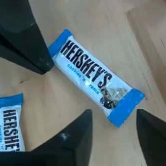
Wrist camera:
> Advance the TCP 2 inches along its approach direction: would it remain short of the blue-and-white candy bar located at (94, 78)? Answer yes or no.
no
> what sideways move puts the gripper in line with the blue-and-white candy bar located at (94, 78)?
For the blue-and-white candy bar located at (94, 78): 0.7 inches to the left.
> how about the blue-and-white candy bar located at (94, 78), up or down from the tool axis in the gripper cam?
Up in the wrist-cam view.
